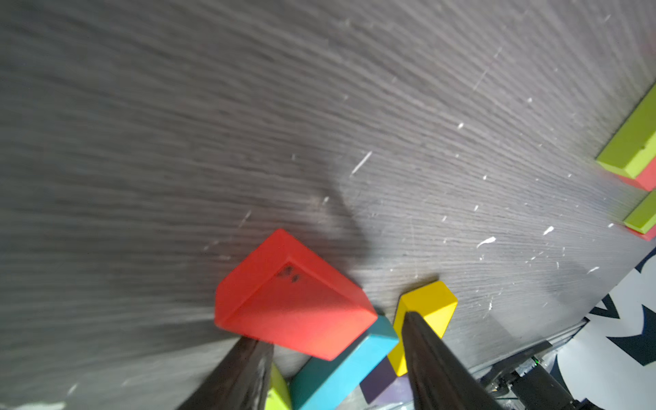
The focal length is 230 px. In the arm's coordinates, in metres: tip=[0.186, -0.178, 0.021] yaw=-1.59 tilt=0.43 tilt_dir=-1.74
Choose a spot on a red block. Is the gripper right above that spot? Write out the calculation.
Red block: at (288, 302)
Going straight down, the gripper lands at: (333, 327)
Gap right in the picture ≈ -0.017 m
Gap up in the picture ≈ 0.027 m
Picture right, in the arm's axes = (cos(yaw), sin(yaw)) = (cos(-1.59), sin(-1.59)) = (-0.019, -1.000)
Picture up, in the arm's axes = (-sin(yaw), cos(yaw)) = (1.000, -0.019)
Move = gap right × picture right + gap up × picture up = -0.017 × (-0.019, -1.000) + 0.027 × (1.000, -0.019) = (0.027, 0.016) m
New position = tip + move = (0.186, -0.178) + (0.027, 0.016) = (0.213, -0.162) m
Length of the move = √(0.027² + 0.016²) = 0.031 m
Lined up (within 0.02 m)? 0.031 ≥ 0.02, so no
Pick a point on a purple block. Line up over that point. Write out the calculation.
Purple block: at (386, 389)
Going straight down, the gripper lands at: (333, 327)
Gap right in the picture ≈ 0.038 m
Gap up in the picture ≈ -0.087 m
Picture right, in the arm's axes = (cos(yaw), sin(yaw)) = (cos(-1.59), sin(-1.59)) = (-0.019, -1.000)
Picture up, in the arm's axes = (-sin(yaw), cos(yaw)) = (1.000, -0.019)
Move = gap right × picture right + gap up × picture up = 0.038 × (-0.019, -1.000) + (-0.087) × (1.000, -0.019) = (-0.088, -0.036) m
New position = tip + move = (0.186, -0.178) + (-0.088, -0.036) = (0.098, -0.214) m
Length of the move = √((-0.088)² + (-0.036)²) = 0.095 m
Lined up already (within 0.02 m)? 0.095 ≥ 0.02, so no
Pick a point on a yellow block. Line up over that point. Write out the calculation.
Yellow block: at (431, 301)
Going straight down, the gripper lands at: (333, 327)
Gap right in the picture ≈ 0.058 m
Gap up in the picture ≈ -0.018 m, ignoring height (the point only appears above the landing spot because of the viewpoint)
Picture right, in the arm's axes = (cos(yaw), sin(yaw)) = (cos(-1.59), sin(-1.59)) = (-0.019, -1.000)
Picture up, in the arm's axes = (-sin(yaw), cos(yaw)) = (1.000, -0.019)
Move = gap right × picture right + gap up × picture up = 0.058 × (-0.019, -1.000) + (-0.018) × (1.000, -0.019) = (-0.019, -0.058) m
New position = tip + move = (0.186, -0.178) + (-0.019, -0.058) = (0.167, -0.236) m
Length of the move = √((-0.019)² + (-0.058)²) = 0.061 m
Lined up already (within 0.02 m)? 0.061 ≥ 0.02, so no
